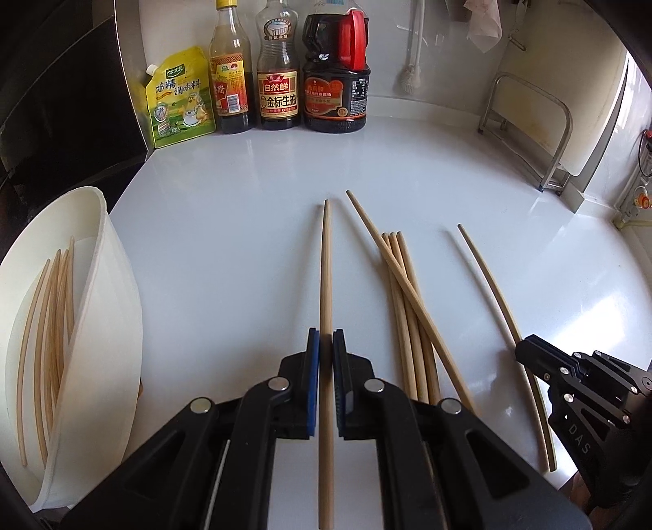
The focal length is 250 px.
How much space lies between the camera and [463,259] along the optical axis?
0.649 feet

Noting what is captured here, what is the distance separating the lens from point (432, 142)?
0.340m

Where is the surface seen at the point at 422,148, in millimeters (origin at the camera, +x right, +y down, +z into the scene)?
(146, -187, 322)

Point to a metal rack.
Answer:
(529, 130)

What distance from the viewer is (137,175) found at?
0.290 m

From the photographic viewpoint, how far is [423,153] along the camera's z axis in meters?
0.314

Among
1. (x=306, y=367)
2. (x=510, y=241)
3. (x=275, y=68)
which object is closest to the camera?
(x=306, y=367)

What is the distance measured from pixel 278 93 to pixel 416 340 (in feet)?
1.187

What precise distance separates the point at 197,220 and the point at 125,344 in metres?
0.147

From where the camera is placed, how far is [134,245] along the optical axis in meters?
0.202

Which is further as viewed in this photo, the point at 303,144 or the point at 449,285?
the point at 303,144

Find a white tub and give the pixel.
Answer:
(110, 309)

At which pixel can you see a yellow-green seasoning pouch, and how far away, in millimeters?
[179,98], 299 millimeters

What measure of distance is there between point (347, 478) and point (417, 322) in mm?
110

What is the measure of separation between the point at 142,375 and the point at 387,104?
525mm

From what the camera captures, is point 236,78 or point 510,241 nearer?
point 510,241

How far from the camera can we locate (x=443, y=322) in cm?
16.3

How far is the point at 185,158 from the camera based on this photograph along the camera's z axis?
0.997 ft

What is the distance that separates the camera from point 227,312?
0.165 m

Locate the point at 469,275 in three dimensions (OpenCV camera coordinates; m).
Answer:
(0.123, 0.002, 0.188)
